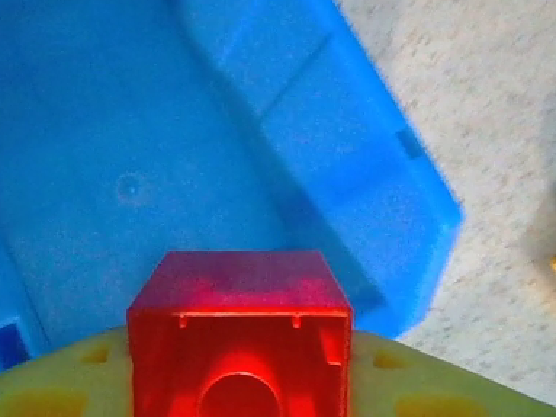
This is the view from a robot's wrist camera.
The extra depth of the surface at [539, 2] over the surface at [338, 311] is 0.335 m.
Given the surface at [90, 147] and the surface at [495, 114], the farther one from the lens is the surface at [495, 114].
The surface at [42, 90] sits 0.266 m from the camera.
